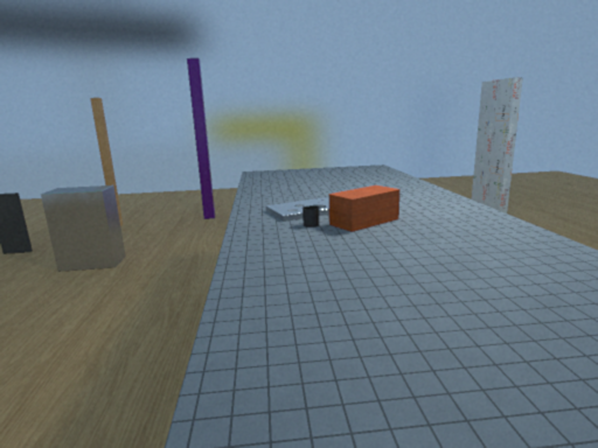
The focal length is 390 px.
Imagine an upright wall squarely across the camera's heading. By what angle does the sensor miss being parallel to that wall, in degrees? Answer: 16
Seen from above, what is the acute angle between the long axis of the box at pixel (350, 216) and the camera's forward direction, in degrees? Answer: 55
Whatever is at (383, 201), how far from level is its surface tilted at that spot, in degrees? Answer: 90
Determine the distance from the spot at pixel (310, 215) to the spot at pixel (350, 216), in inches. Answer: 4.4
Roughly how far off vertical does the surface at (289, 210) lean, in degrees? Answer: 87
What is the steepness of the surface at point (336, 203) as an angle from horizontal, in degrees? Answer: 89
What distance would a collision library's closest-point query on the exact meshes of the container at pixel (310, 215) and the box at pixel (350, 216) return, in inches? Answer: 1.0
